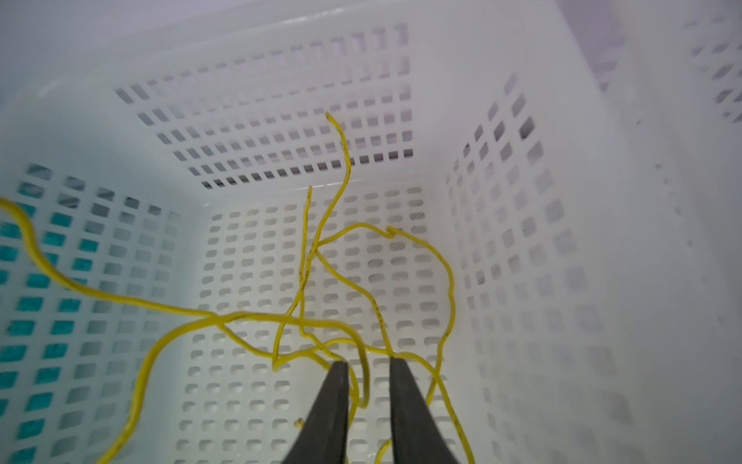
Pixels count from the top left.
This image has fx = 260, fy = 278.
Q: how far is the white basket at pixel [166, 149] off the gripper line vertically in the hand cam
(Unit: meters)
A: 0.05 m up
Q: Robot, how far forward along the approach axis is the white basket from your fingertips, in meters?
A: 0.11 m
Q: What's the left-right separation from the fingertips to the white basket, in meters?
A: 0.13 m to the left
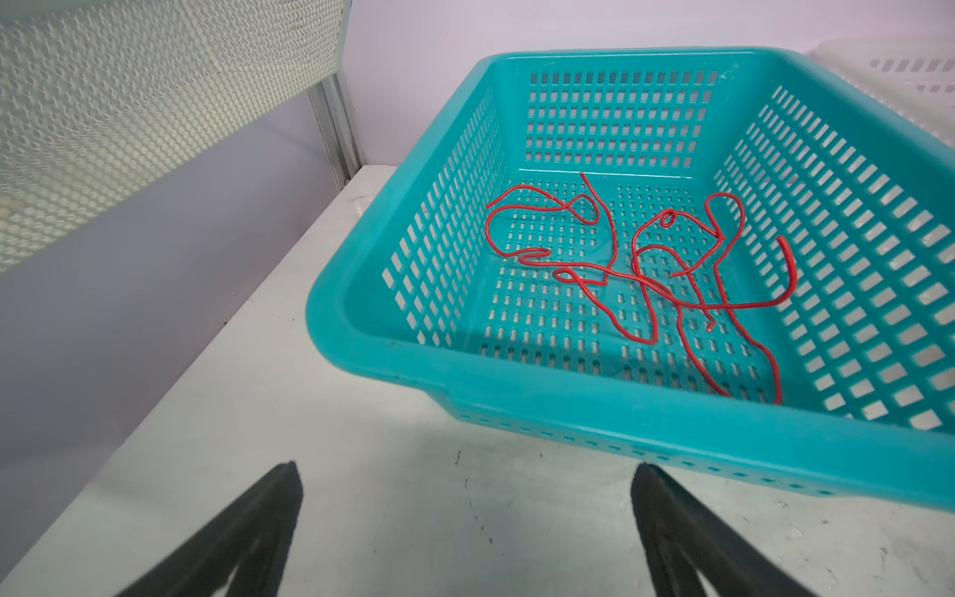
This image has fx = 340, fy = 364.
Q: how far is the teal basket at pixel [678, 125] off the gripper line vertically in the hand cam
(Unit: meters)
A: 0.08 m up
Q: Robot, how far forward along the approach axis is the teal basket from your fingertips, in meters?
A: 0.29 m
Q: What's the left-right separation from the fingertips to the teal basket, in meters?
A: 0.21 m to the right
